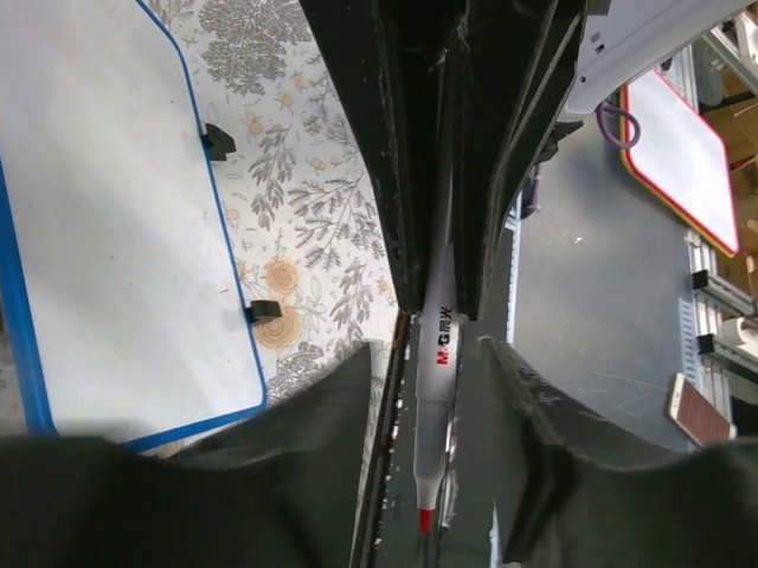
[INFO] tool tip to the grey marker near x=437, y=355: 2 cm.
